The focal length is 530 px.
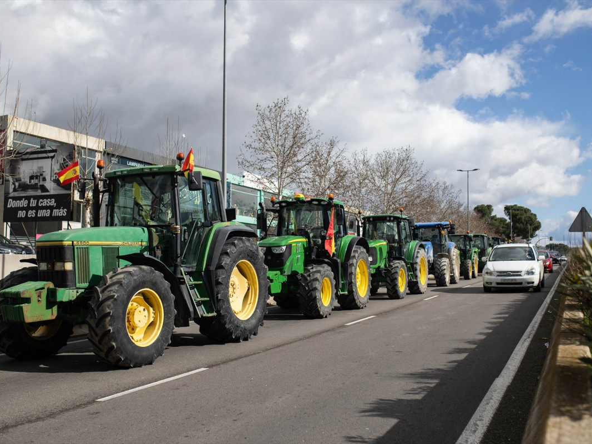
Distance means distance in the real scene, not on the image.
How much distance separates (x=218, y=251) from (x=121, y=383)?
9.51 feet

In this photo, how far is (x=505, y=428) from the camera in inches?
185

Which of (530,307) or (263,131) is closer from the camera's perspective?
(530,307)

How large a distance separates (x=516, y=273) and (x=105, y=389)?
15.5 metres

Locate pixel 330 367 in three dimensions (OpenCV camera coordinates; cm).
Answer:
(46, 193, 707)

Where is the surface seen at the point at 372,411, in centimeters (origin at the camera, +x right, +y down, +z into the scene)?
(74, 184, 515)

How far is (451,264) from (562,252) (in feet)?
46.4

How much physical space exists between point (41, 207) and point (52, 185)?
1414 cm

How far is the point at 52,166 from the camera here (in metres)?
28.9

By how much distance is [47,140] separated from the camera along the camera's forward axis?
2929 cm

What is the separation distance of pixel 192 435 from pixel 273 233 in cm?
959

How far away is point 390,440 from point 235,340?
197 inches

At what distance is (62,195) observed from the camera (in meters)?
15.3

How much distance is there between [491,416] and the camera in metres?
5.02

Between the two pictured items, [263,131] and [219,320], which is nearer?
[219,320]

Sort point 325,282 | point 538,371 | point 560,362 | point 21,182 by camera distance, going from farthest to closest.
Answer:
point 21,182 > point 325,282 > point 538,371 > point 560,362

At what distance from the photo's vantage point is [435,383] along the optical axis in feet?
20.4

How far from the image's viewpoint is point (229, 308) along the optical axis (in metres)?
8.67

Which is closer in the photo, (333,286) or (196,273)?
(196,273)

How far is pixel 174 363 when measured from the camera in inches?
292

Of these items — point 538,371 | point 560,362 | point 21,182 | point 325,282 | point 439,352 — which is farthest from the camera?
point 21,182

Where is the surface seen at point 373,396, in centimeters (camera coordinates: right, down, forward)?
(82, 186, 566)

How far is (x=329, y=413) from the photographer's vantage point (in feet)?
16.7
